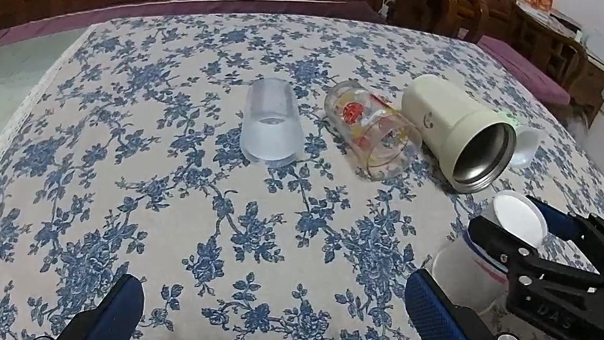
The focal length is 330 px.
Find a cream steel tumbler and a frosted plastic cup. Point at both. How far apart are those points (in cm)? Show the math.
Cream steel tumbler: pixel (462, 133), depth ≈ 27.3 cm
Frosted plastic cup: pixel (272, 127), depth ≈ 30.3 cm
Offset in the image plane ≈ 18.1 cm
Depth offset = 30.3 − 27.3 = 3.0 cm
Distance = √(offset in the image plane² + depth offset²) = √(18.1² + 3.0²) = 18.3 cm
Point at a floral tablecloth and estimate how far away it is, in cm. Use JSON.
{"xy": [223, 226], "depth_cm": 26.4}
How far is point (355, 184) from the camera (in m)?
0.312
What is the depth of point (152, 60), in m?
0.466
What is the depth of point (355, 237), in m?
0.267
